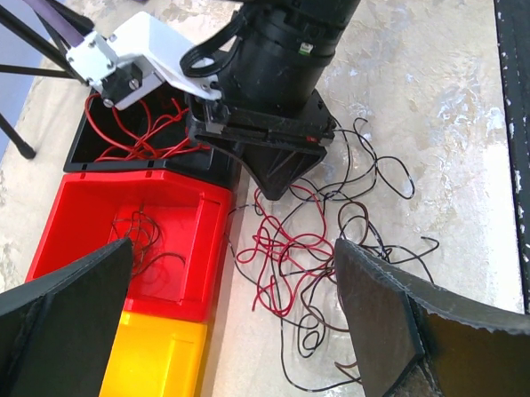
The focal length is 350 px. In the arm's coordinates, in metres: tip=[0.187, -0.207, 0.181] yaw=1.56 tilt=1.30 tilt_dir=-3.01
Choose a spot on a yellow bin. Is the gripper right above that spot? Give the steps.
Yellow bin: pixel (153, 367)
Where the gripper would land: (331, 295)
Offset right in the picture ≈ -0.176 m
Offset up in the picture ≈ -0.056 m
Picture right, in the arm's axes = (cos(yaw), sin(yaw)) = (cos(1.56), sin(1.56)) = (0.011, 1.000)
Picture up, in the arm's axes = (-sin(yaw), cos(yaw)) = (-1.000, 0.011)
Move = offset right × picture right + offset up × picture up = -0.176 × (0.011, 1.000) + (-0.056) × (-1.000, 0.011) = (0.054, -0.177) m
Target = tip + move = (0.187, -0.207) + (0.054, -0.177) = (0.241, -0.384) m
Distance to move = √(0.054² + (-0.177)²) = 0.185 m
Lined up (within 0.02 m)? 0.185 ≥ 0.02, so no
